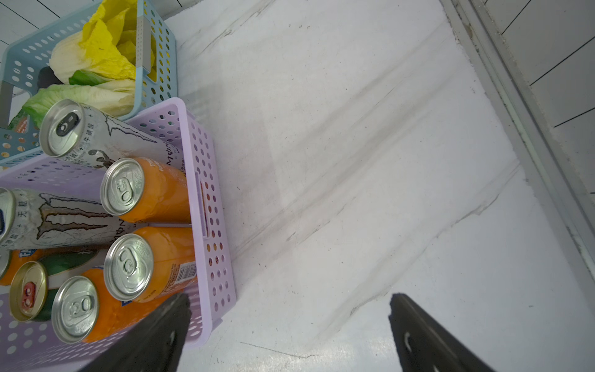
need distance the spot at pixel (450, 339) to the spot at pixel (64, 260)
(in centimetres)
33.6 centimetres
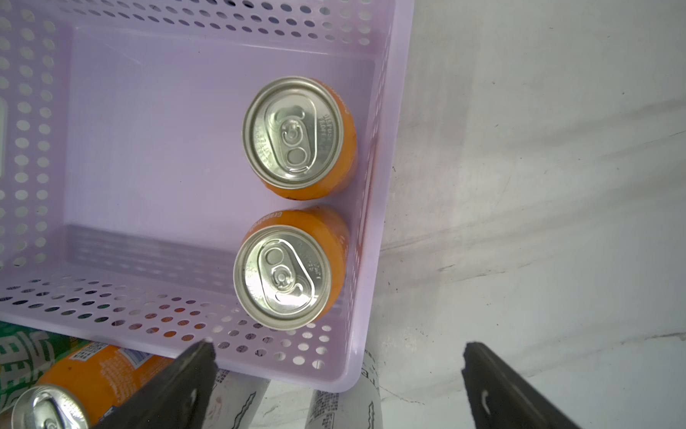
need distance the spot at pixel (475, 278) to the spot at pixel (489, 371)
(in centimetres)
17.9 centimetres
